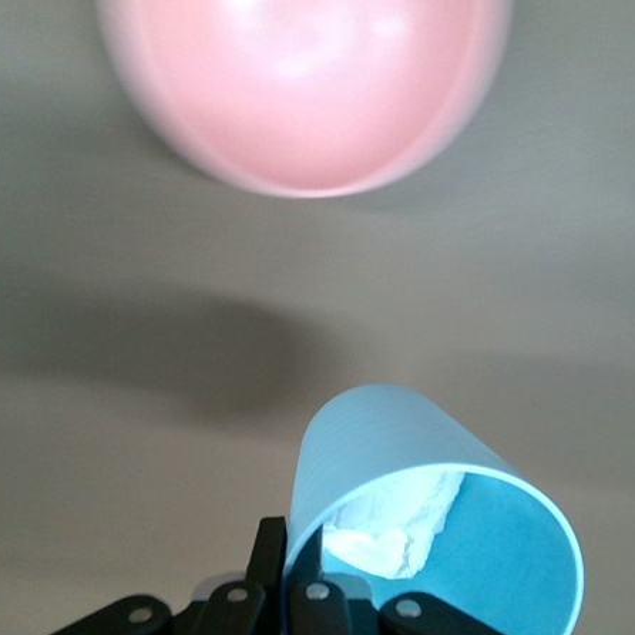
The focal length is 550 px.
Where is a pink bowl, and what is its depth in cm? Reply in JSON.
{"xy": [294, 98], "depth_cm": 24.2}
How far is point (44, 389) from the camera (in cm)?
29.1
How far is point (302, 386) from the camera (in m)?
0.299
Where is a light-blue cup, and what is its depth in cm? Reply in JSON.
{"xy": [506, 563], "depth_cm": 16.8}
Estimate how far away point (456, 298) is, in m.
0.288
